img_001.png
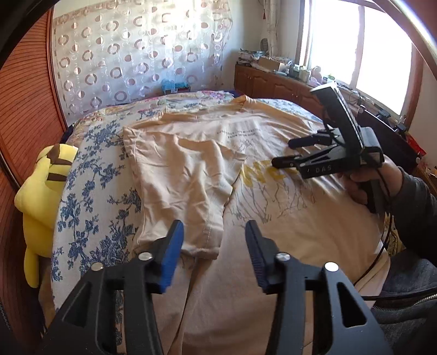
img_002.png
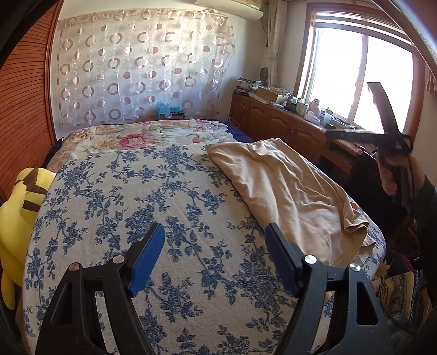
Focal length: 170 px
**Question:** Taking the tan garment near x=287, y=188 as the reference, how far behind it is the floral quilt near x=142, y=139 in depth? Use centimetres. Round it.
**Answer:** 69

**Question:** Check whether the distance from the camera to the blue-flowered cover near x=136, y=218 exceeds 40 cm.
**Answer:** nope

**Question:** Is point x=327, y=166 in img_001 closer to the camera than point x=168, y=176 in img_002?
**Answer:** yep

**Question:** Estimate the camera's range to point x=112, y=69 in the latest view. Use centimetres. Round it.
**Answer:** 127

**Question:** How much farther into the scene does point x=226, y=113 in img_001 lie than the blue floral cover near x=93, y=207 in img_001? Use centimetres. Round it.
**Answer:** 19

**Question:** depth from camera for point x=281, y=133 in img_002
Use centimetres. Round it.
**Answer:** 157

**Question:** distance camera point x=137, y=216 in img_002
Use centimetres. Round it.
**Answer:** 21

